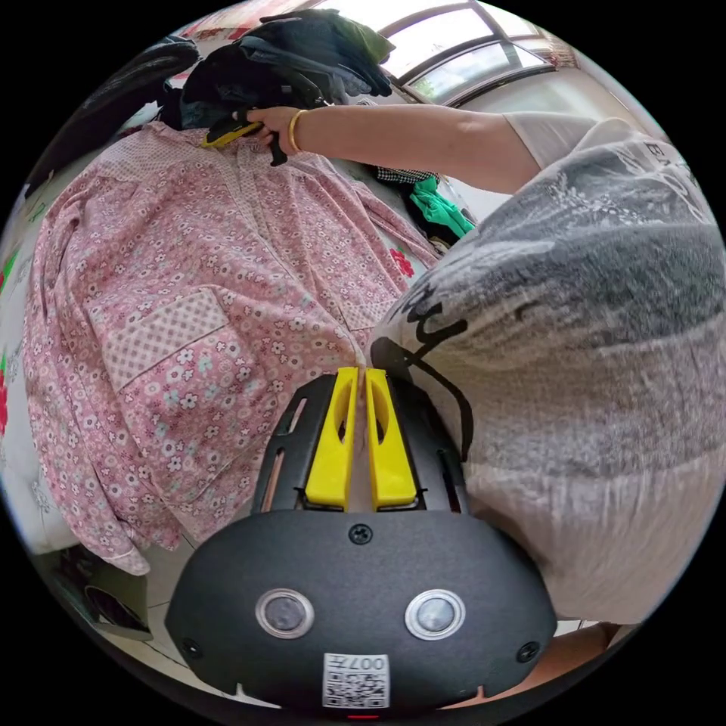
Please tell me the depth of the spot at pixel (401, 461) as seen from the camera. -> 0.072 m
What's the depth of the spot at pixel (315, 461) in this frame? -> 0.070 m
In this picture, how far from the camera is the spot at pixel (324, 181)? -> 0.328 m
i need the depth for the spot at pixel (383, 453) -> 0.075 m
Can you measure the spot at pixel (281, 209) to the spot at pixel (401, 461)? -> 0.380 m
From this vantage point, how far off is the spot at pixel (281, 209)? -> 0.269 m
